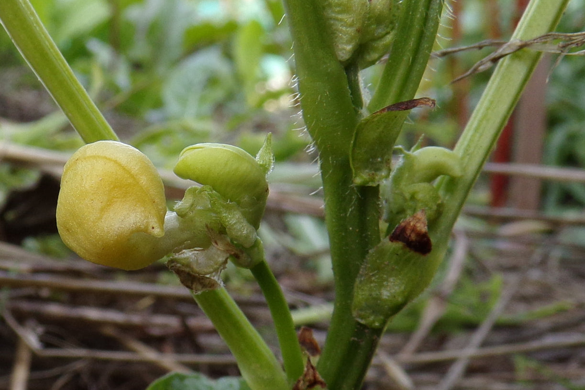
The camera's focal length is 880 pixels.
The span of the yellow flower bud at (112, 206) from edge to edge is 10 mm.
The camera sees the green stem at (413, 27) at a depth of 84 mm.
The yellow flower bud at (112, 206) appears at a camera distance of 76 mm.
